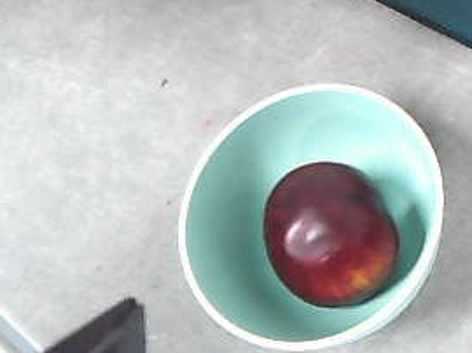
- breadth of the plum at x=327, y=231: 2.2 inches
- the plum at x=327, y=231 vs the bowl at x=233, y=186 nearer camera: the plum
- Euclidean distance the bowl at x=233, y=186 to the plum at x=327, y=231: 3.1 inches
